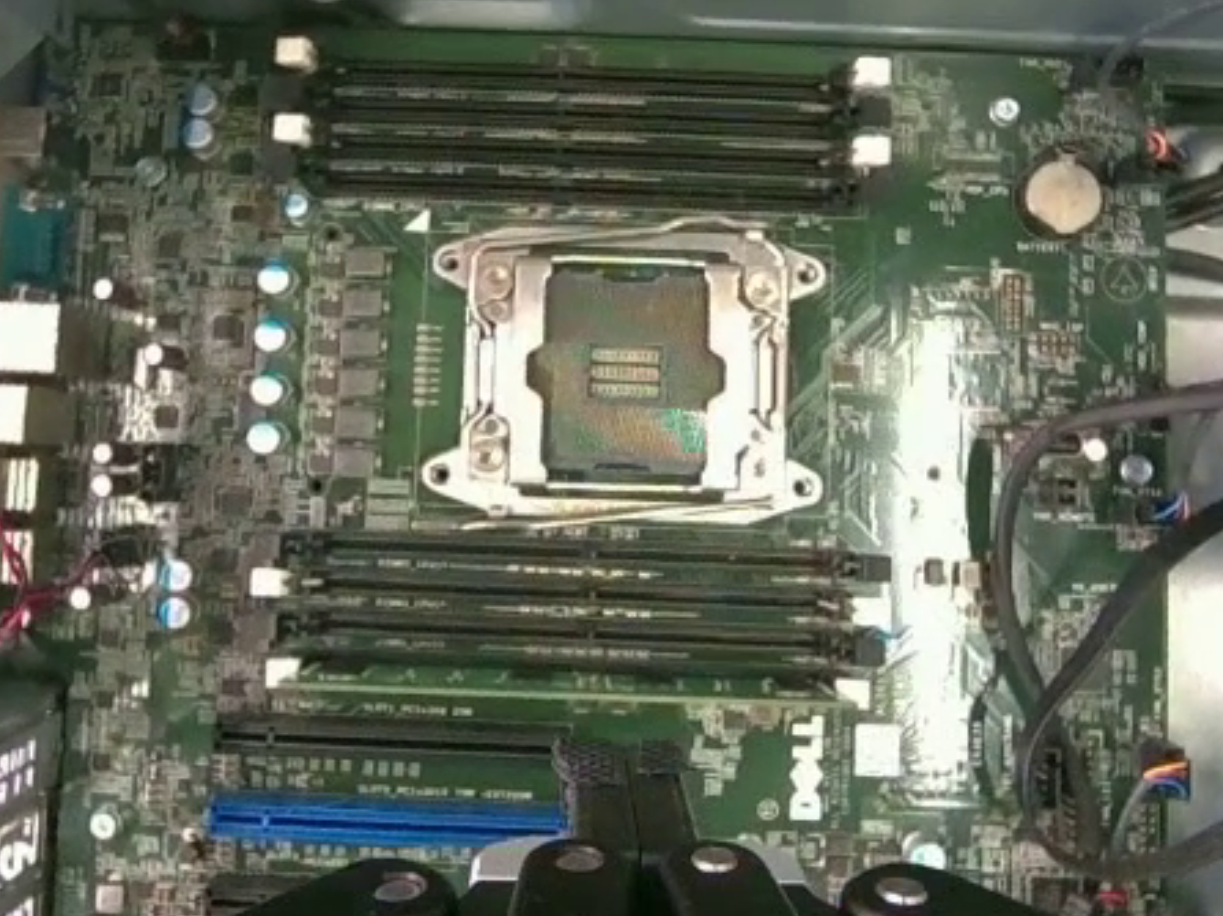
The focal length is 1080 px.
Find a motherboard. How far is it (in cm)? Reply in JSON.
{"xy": [547, 390], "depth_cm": 28.3}
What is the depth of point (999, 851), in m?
0.275
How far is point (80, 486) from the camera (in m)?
0.284
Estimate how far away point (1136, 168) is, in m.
0.280
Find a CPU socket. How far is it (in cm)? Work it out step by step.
Location: (623, 349)
Endpoints: (466, 369), (786, 373)
Span in pixels = sqrt((786 - 466)^2 + (373 - 369)^2) = 320 px
Real span ≈ 8.4 cm
Distance = focal length * real span / span in pixels = 1080 * 8.4 / 320 = 28.4 cm
